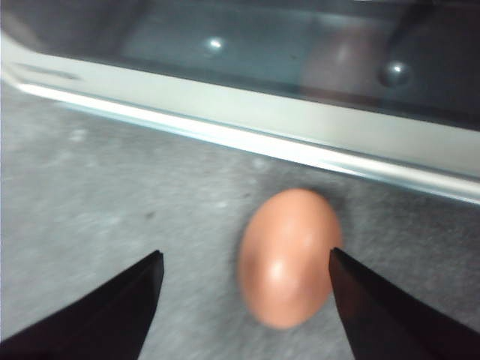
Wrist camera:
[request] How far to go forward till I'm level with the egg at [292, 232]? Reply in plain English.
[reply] The forward distance from the fingertips along the gripper's pointing direction to the egg at [292, 232] is 1.9 cm.
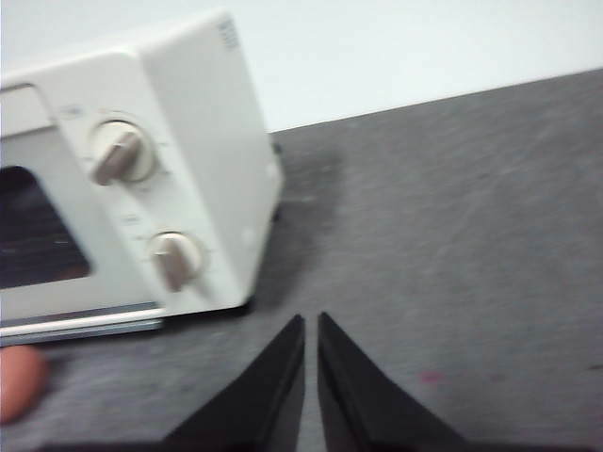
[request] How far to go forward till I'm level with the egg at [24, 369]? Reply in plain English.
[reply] The forward distance from the fingertips along the gripper's pointing direction to the egg at [24, 369] is 13.7 cm.
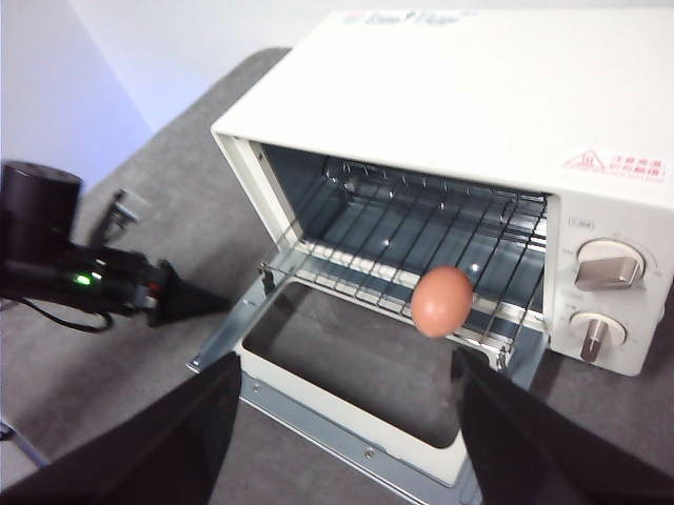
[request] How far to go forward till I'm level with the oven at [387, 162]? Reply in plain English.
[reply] The forward distance from the fingertips along the gripper's pointing direction to the oven at [387, 162] is 22.2 cm.
